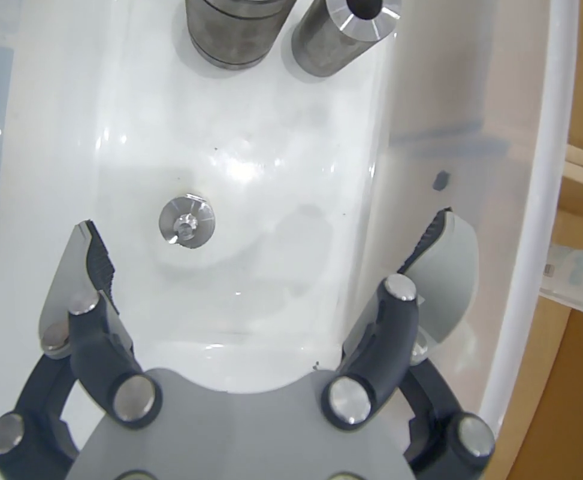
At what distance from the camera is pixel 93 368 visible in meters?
0.066

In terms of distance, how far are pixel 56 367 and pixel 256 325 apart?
130 mm

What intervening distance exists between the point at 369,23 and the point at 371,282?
150mm

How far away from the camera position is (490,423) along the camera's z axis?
0.407 ft

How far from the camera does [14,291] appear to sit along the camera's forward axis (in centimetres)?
14.7

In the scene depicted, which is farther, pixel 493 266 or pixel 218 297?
pixel 218 297

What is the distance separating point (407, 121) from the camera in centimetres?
17.0

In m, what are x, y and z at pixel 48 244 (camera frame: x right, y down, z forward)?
(-0.139, 0.004, 0.147)

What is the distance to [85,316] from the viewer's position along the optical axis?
0.075 m

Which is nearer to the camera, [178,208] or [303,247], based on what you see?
[178,208]

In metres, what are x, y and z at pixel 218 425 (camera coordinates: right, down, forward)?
(-0.014, 0.036, 0.057)

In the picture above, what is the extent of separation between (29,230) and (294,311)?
169 mm

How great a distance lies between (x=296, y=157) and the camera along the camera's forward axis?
7.01 inches

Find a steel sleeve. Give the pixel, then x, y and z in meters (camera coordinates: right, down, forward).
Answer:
(346,20), at (0.025, -0.098, 0.118)

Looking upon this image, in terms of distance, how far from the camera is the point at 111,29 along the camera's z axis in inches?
5.14

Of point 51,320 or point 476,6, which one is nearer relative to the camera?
point 51,320

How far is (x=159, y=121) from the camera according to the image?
150 mm

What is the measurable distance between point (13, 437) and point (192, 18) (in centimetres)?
16.1
